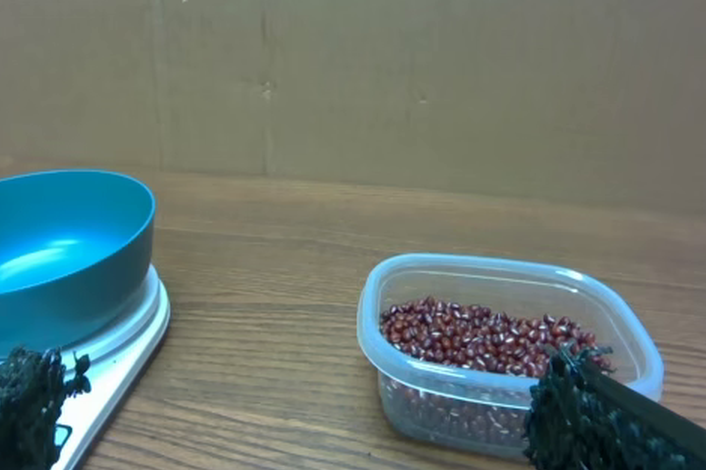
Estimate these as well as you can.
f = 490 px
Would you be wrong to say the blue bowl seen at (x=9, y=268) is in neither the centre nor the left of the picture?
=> Yes
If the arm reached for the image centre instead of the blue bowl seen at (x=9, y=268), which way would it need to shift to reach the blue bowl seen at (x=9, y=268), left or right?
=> Left
